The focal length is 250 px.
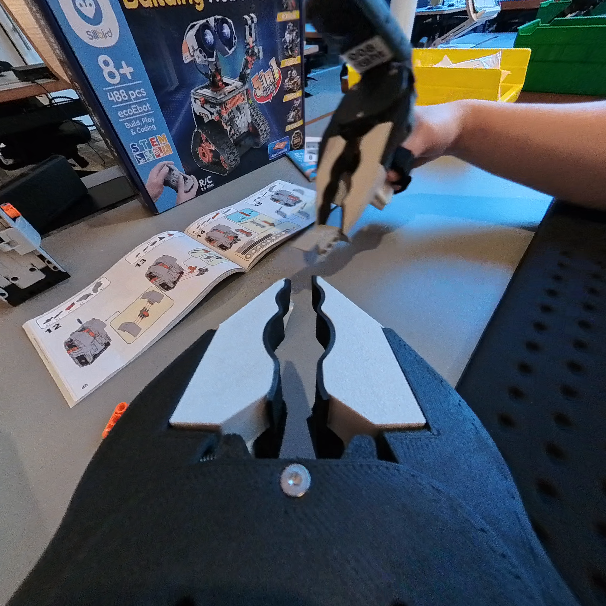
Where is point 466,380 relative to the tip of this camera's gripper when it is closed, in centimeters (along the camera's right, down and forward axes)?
(11.2, 6.7, 2.0)

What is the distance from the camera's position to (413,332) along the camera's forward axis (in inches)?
8.52

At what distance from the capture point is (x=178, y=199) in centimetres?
38.2

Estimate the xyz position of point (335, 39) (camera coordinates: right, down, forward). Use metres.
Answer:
(0.027, -0.221, 0.214)

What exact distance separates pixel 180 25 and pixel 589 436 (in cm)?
50.4

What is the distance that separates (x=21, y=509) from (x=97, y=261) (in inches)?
9.71

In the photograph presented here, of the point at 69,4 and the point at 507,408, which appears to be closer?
the point at 507,408

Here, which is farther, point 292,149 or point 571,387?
point 292,149

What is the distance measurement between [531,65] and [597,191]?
22.42 inches

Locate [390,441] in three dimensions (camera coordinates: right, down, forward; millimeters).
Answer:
(21, 33, 60)

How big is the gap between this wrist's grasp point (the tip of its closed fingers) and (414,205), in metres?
0.272

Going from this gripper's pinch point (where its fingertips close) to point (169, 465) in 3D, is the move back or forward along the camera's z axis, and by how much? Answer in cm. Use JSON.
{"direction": "back", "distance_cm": 9.6}

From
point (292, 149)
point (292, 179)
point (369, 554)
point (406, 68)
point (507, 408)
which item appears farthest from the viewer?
point (292, 149)

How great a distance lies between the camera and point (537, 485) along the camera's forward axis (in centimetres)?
12.8

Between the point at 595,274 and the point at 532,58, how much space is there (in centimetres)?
66.5

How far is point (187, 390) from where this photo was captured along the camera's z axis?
0.072 meters

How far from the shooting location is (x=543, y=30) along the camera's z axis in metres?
0.520

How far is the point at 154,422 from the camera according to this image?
0.065m

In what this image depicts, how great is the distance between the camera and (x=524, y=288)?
0.215 meters

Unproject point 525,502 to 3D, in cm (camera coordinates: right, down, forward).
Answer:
(10.9, 9.8, 12.5)

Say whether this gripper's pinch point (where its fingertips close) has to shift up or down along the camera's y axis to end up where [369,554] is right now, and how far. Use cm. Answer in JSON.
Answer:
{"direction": "down", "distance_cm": 5.5}

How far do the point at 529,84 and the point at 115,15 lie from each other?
0.816m

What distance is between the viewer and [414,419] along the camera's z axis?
65mm

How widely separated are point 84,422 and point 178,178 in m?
0.323

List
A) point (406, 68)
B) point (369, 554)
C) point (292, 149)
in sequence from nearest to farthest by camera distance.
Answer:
point (369, 554) < point (406, 68) < point (292, 149)

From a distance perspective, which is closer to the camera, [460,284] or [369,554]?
[369,554]

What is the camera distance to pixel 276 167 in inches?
17.98
